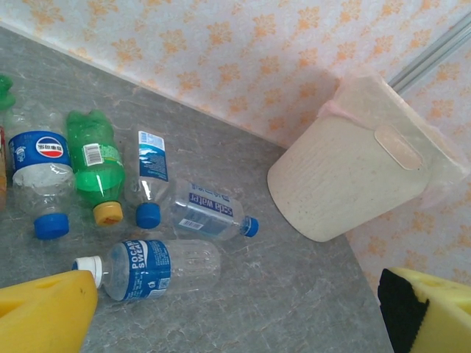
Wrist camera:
which is farther from the gripper fingertips, the Pepsi bottle near x=37, y=165 or the Pocari Sweat bottle near x=156, y=269? -> Pepsi bottle
Tell me if the green bottle near x=93, y=162 is on the left or right side of the fingertips as seen in the image. -> left
Going by the picture alone, is the green bottle near x=93, y=162 up or down from the Pocari Sweat bottle near x=156, y=269? One word. -> up
